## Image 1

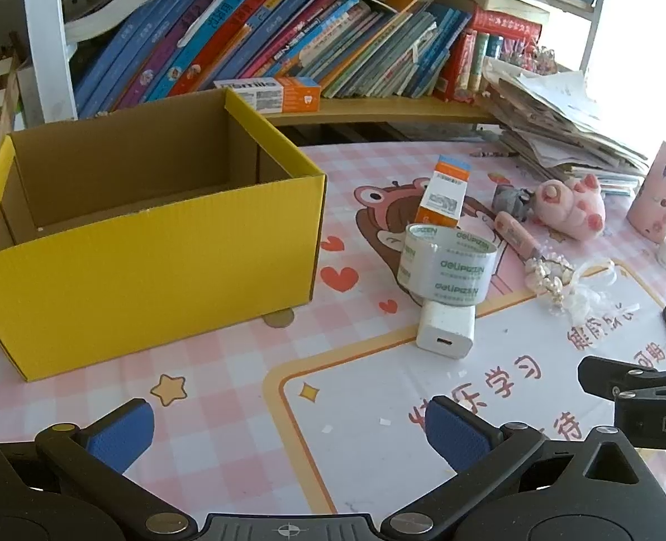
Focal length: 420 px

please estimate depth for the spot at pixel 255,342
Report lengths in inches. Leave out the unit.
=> 12.0
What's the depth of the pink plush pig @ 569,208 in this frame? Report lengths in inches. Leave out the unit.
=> 18.3
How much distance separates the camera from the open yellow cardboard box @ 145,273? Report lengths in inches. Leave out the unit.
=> 9.4
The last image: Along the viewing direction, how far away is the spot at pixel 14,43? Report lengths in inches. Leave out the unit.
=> 16.7
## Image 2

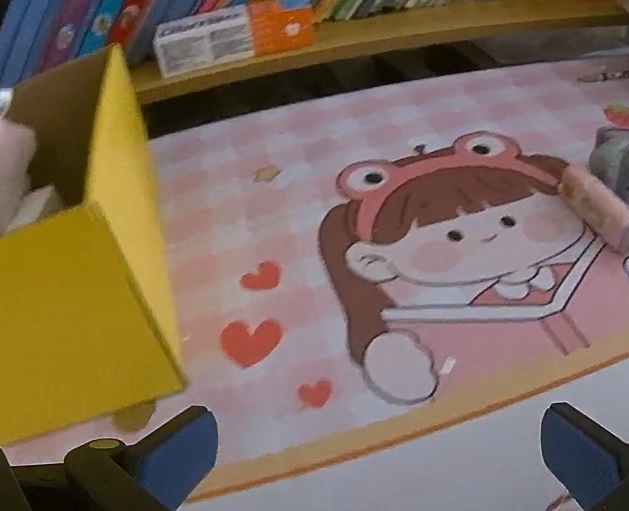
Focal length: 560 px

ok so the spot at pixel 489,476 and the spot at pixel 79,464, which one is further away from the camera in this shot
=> spot at pixel 489,476
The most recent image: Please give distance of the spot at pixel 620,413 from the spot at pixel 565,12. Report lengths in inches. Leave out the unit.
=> 18.5
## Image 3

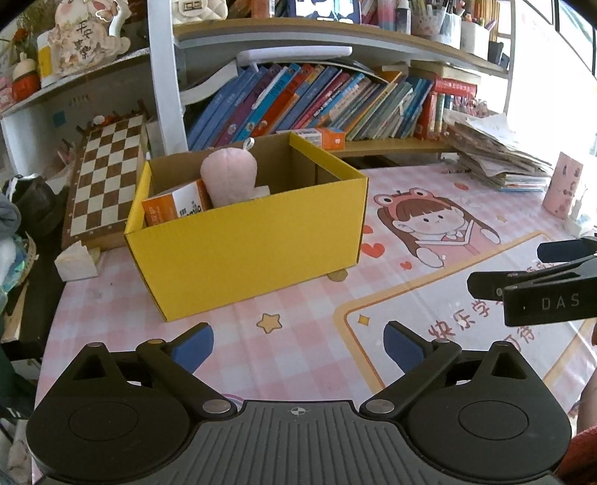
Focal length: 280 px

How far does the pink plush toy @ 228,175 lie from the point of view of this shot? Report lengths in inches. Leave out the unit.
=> 13.5
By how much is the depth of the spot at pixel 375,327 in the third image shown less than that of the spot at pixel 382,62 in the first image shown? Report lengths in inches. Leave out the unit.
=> 13.9
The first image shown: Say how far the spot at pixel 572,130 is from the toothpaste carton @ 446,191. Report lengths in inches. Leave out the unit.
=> 11.9
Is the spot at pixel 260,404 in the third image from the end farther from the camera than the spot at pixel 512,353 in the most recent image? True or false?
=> True
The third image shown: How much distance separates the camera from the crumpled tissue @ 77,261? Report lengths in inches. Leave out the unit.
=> 12.1
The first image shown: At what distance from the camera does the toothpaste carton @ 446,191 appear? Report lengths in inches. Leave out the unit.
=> 16.4
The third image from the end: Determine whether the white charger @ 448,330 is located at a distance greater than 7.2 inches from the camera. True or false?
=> True
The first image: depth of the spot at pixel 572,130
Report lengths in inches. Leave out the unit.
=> 20.8
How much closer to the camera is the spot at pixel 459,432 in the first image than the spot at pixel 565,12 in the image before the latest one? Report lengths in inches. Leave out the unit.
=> 16.2
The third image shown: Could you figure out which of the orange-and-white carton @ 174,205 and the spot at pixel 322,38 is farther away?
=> spot at pixel 322,38
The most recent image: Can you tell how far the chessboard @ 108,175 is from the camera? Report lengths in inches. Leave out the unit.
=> 14.9
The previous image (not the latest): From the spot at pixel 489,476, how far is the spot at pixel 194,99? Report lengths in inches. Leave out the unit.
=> 18.5
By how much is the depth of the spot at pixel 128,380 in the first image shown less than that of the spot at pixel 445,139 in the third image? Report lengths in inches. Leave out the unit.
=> 16.7
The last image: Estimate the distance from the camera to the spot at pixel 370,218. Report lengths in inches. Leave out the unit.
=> 17.0
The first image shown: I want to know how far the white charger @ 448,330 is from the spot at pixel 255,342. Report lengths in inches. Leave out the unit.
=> 5.7
